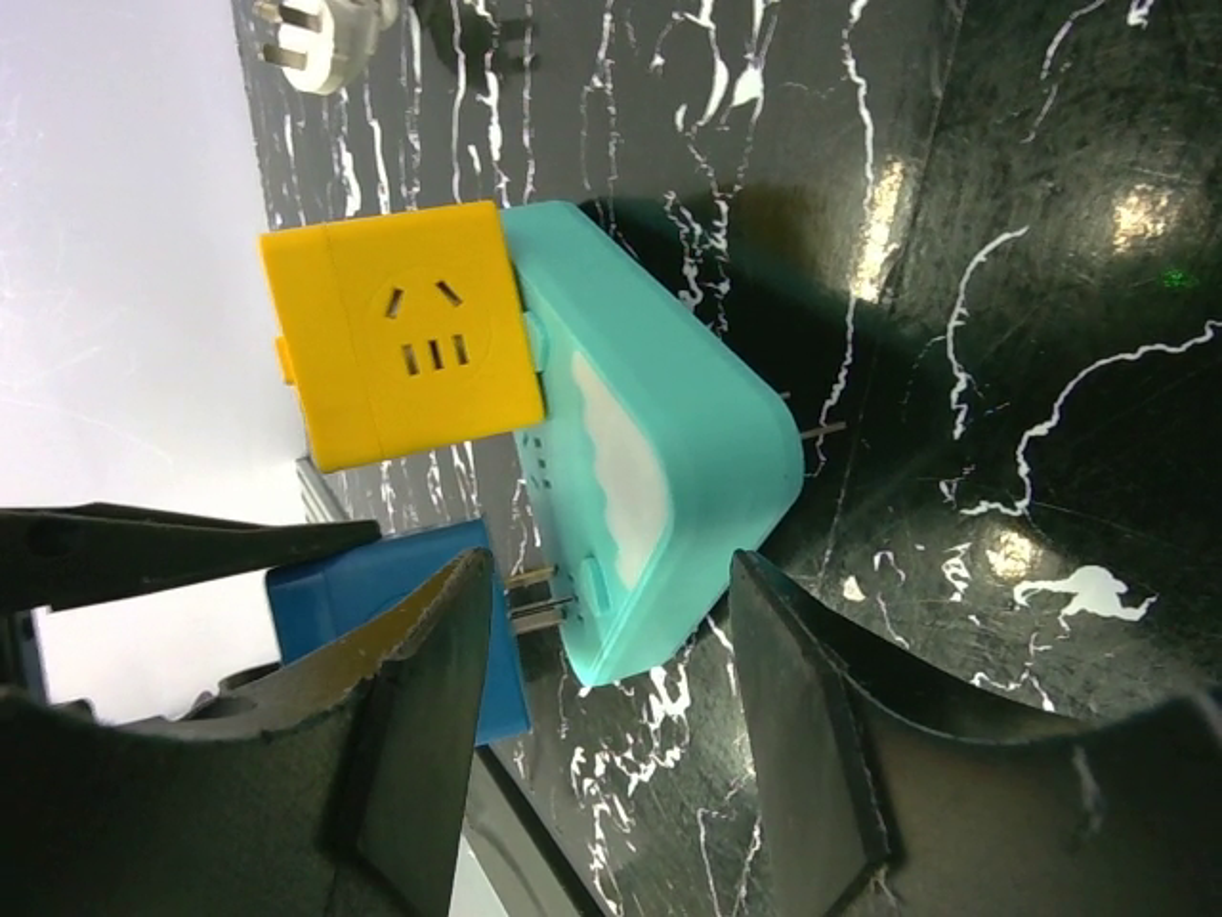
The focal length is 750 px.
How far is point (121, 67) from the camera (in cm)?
56.0
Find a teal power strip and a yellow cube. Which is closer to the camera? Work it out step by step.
Teal power strip: at (663, 457), depth ≈ 14.1 cm
Yellow cube: at (405, 348), depth ≈ 18.3 cm
Compare the depths: 14.1 < 18.3
Closer: teal power strip
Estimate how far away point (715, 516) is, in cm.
14.5
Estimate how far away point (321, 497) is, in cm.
72.7
